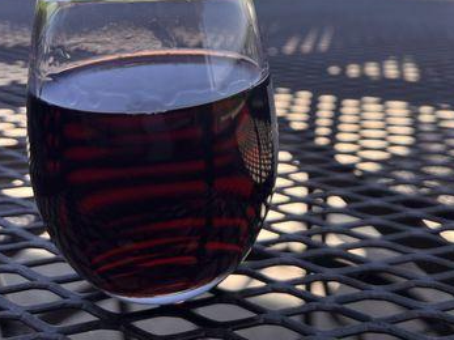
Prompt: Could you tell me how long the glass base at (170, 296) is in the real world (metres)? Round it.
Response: approximately 0.04 m

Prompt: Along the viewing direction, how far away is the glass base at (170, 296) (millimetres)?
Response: approximately 321 mm

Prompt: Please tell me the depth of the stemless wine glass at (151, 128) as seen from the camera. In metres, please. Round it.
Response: approximately 0.30 m

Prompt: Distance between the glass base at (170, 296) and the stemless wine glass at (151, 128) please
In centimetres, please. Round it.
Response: approximately 6 cm

